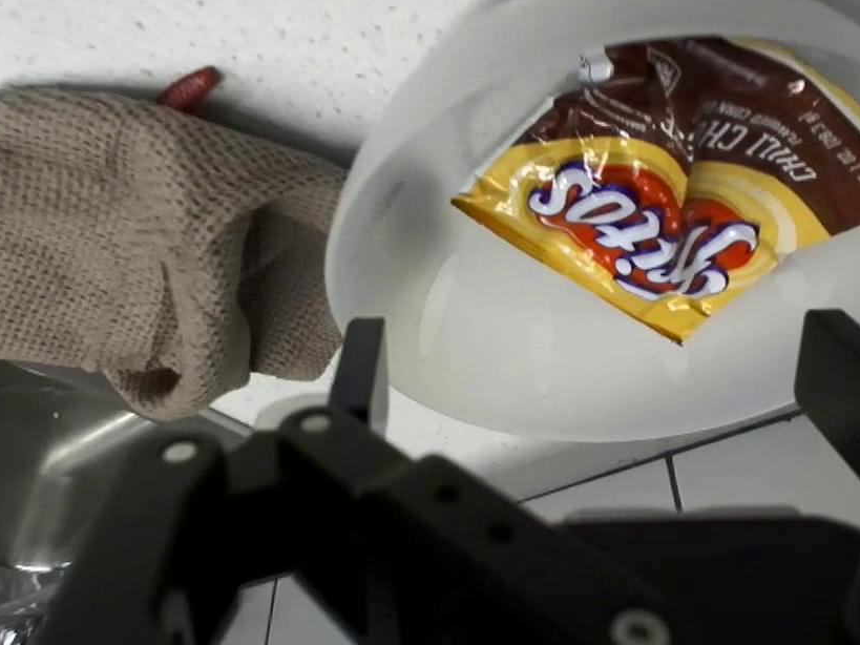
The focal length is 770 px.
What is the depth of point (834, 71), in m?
0.217
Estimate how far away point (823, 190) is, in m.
0.236
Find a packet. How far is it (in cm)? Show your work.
Location: (706, 163)
Endpoints: (598, 294), (809, 67)
Span in the image = √((809 − 598)² + (294 − 67)²) = 310 px
True span ≈ 10.1 cm
Depth = focal length × true span ÷ span in the image = 770 × 10.1 ÷ 310 = 25.1 cm
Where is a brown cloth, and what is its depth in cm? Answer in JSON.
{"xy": [127, 265], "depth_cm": 30.6}
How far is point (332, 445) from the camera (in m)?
0.111
